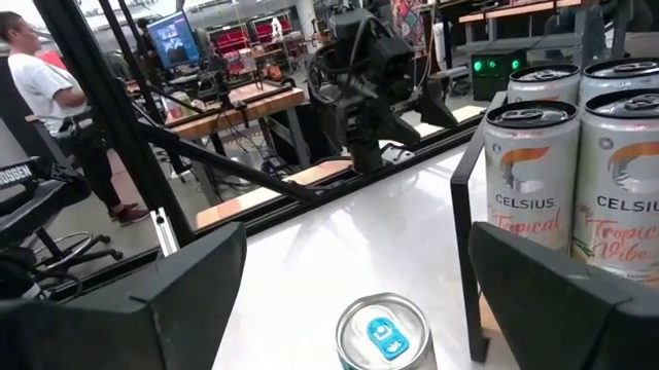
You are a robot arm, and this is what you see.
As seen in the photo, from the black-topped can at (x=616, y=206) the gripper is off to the left.
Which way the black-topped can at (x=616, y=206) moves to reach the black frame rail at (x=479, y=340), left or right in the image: left.
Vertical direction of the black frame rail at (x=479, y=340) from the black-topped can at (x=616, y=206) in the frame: down
